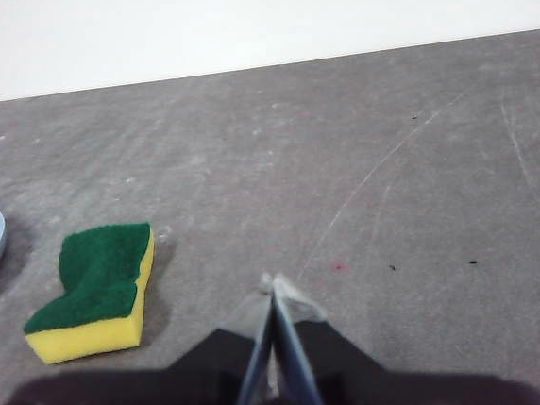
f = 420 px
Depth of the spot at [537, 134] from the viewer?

42.1 cm.

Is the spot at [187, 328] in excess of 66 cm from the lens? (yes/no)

No.

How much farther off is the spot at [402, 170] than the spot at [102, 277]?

11.5 cm.

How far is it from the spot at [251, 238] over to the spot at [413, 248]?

12.8 cm.

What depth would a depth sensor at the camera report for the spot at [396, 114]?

51.2 cm.

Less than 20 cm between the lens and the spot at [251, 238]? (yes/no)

No.

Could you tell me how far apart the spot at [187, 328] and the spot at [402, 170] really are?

24.6 cm.

